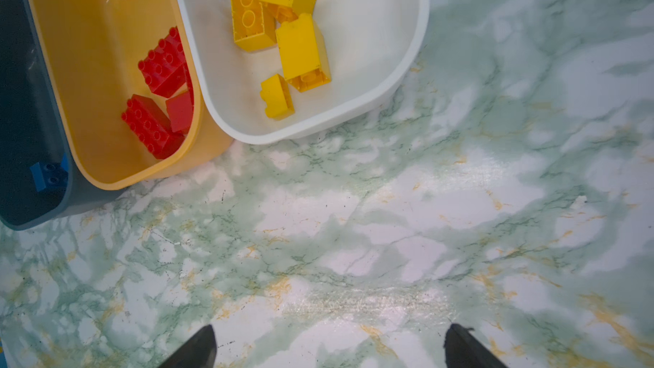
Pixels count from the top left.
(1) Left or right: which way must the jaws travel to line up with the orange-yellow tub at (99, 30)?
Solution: Easy: left.
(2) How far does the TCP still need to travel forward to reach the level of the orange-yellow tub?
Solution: Around 268 millimeters to go.
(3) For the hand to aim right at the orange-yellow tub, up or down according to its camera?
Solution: Up, as the camera sees it.
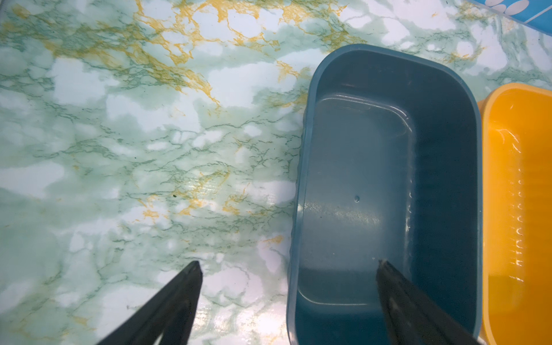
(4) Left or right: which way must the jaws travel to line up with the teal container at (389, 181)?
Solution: Easy: right.
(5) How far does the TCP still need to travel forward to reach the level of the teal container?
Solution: Around 128 millimeters to go.
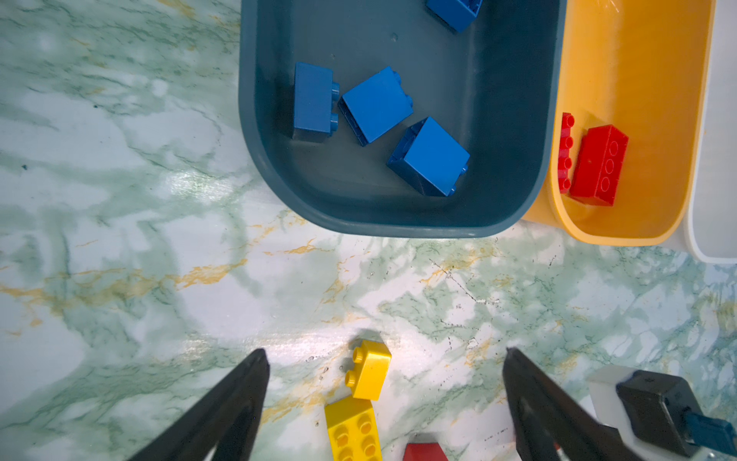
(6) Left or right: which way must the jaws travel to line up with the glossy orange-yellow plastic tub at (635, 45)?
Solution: Easy: right.
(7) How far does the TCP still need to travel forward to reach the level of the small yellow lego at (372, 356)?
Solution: Around 59 millimeters to go.
